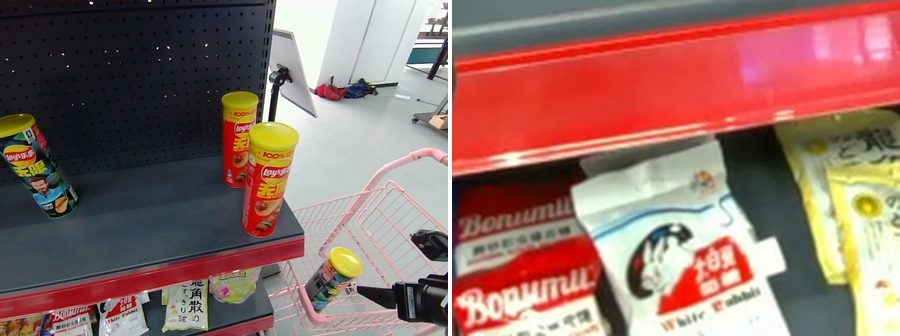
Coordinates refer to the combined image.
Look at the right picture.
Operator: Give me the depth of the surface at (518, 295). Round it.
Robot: 61 cm.
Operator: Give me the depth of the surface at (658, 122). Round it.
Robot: 26 cm.
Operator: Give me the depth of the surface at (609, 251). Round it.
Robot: 63 cm.
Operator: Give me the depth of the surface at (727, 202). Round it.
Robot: 65 cm.
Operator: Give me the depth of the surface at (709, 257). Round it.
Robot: 63 cm.
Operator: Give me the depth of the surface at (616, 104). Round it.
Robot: 26 cm.
